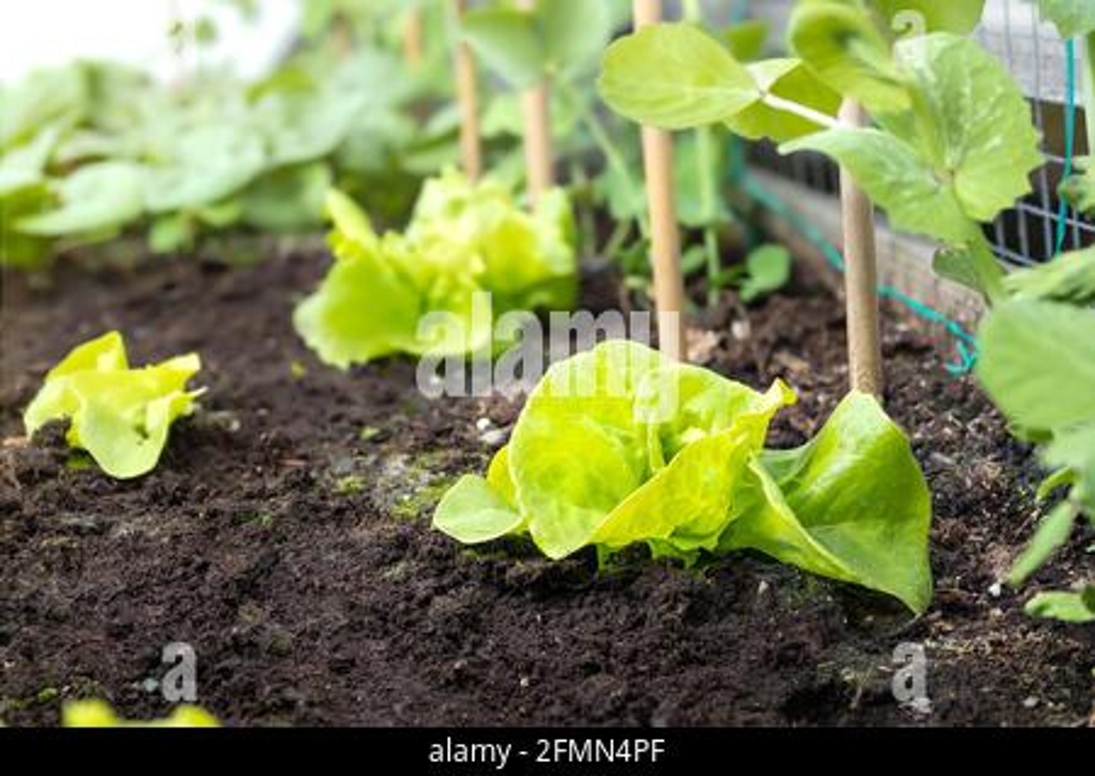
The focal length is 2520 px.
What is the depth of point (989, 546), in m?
1.123
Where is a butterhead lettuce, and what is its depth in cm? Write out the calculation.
Pixel: (702, 478)
Opposite edges: (463, 478), (930, 512)
Apparent size = √((930 − 463)² + (512 − 478)²) = 468 px
Actual size ≈ 20.4 cm
Distance = focal length × actual size / apparent size = 2520 × 20.4 / 468 = 109.8 cm
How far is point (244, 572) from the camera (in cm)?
113.7
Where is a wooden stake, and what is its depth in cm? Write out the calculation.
Pixel: (860, 276)
Opposite edges: (850, 100), (867, 392)
Apparent size = √((867 − 850)² + (392 − 100)²) = 292 px
Actual size ≈ 13.7 cm
Distance = focal length × actual size / apparent size = 2520 × 13.7 / 292 = 118.2 cm
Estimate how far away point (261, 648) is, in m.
1.079
